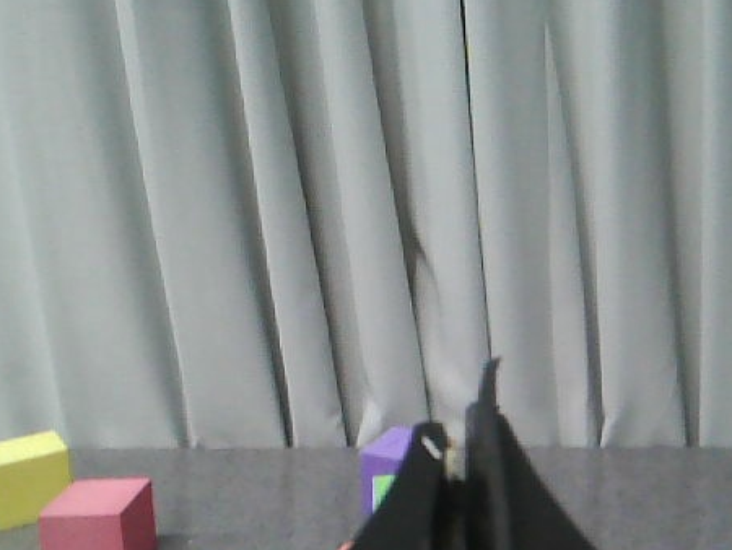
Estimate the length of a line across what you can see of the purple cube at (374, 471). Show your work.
Physical size: about 7.0 cm
Edge pixels: (361, 502), (394, 426)
Size in pixels = sqrt((394 - 361)^2 + (502 - 426)^2) = 83 px
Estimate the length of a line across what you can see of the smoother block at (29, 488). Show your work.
Physical size: about 7.2 cm
Edge pixels: (19, 439), (36, 520)
Size in pixels = sqrt((36 - 19)^2 + (520 - 439)^2) = 83 px
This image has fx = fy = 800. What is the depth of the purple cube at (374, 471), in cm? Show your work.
Depth = focal length * physical size / size in pixels = 800 * 7.0 / 83 = 67.5 cm
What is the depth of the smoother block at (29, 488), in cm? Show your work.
Depth = focal length * physical size / size in pixels = 800 * 7.2 / 83 = 69.4 cm
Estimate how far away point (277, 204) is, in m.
0.781
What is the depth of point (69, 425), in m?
0.862
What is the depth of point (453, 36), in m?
0.744
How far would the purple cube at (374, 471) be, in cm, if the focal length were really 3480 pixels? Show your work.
Depth = focal length * physical size / size in pixels = 3480 * 7.0 / 83 = 293.5 cm
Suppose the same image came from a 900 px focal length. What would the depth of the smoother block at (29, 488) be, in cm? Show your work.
Depth = focal length * physical size / size in pixels = 900 * 7.2 / 83 = 78.1 cm
